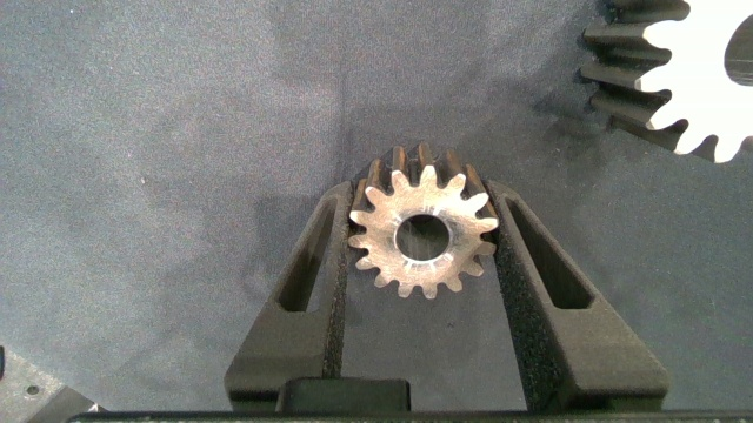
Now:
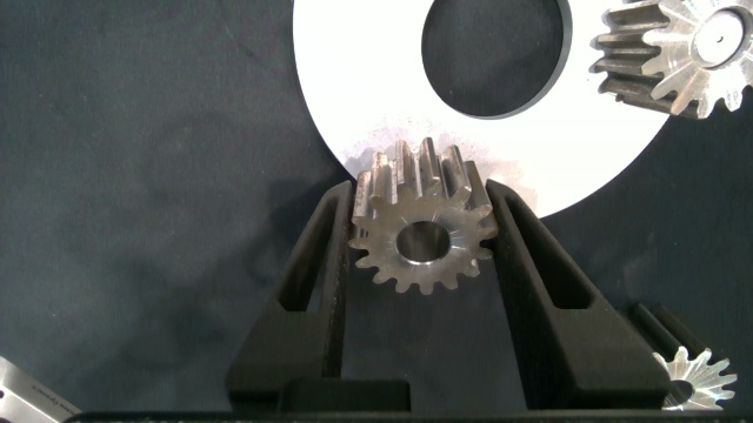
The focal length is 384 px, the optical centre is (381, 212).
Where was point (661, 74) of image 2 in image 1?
moved
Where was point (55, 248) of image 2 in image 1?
out of view
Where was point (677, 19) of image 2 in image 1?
out of view
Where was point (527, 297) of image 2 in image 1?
on the gripper
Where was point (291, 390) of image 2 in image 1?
on the gripper
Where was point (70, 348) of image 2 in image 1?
out of view
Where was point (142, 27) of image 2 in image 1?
out of view
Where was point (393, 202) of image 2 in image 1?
moved
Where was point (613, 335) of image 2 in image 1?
on the gripper
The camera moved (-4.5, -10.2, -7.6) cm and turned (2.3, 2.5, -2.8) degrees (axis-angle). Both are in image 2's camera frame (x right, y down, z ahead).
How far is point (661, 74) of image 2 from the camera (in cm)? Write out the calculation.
Same point in image 1: it moved, so can't triangulate
Depth by eye ~ 10.8 cm
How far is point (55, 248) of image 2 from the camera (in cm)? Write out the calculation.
Same point in image 1: out of view, so can't triangulate
Depth by eye ~ 17.5 cm
